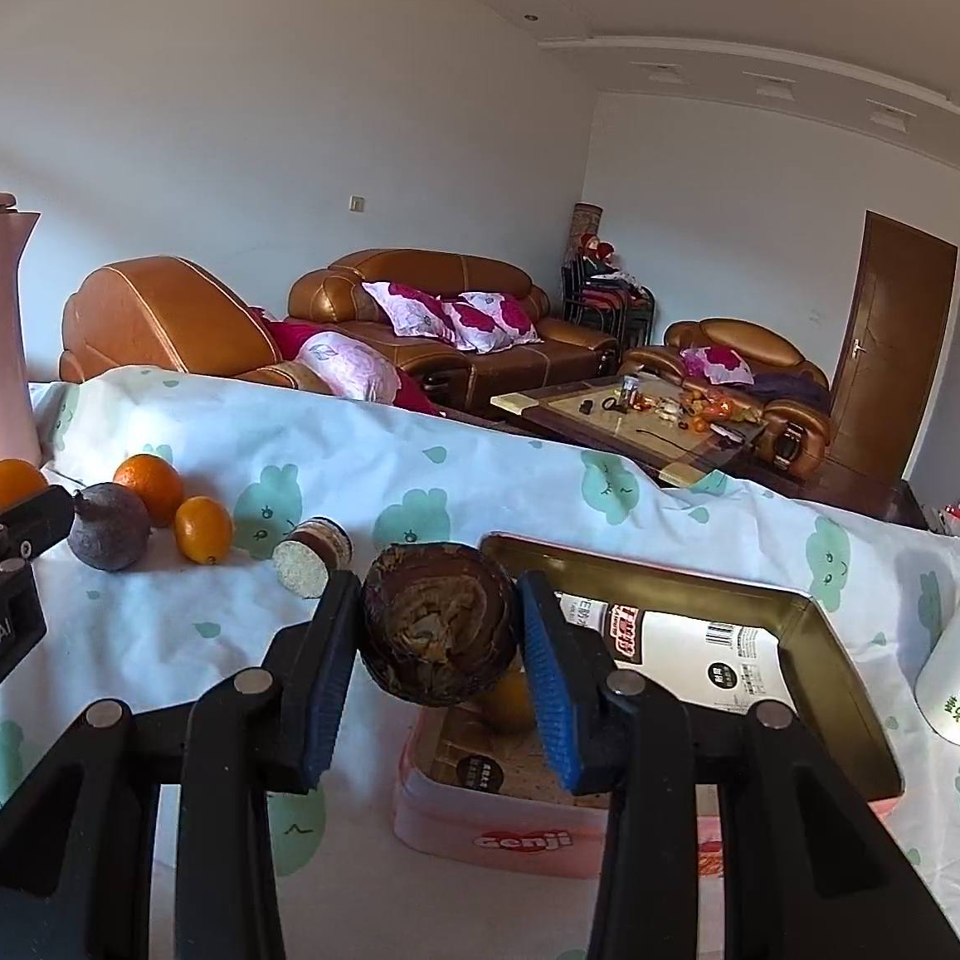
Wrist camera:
- If the purple fruit located at x=112, y=527 stays put and the dark brown fruit located at x=439, y=606 is nudged sideways toward it, is the dark brown fruit located at x=439, y=606 nudged right or left?
- Left.
- In a nearest-first ordering of the dark brown fruit located at x=439, y=606 and the purple fruit located at x=112, y=527 by distance from the camera, would placing the purple fruit located at x=112, y=527 first be wrong or correct?
- Wrong.
- Of the purple fruit located at x=112, y=527 or the dark brown fruit located at x=439, y=606, which would a right-moving sweep hit last?
- The dark brown fruit.
- If the camera may only move in a straight line, which of the dark brown fruit located at x=439, y=606 or the purple fruit located at x=112, y=527 is the shorter trip to bump?
- The dark brown fruit.
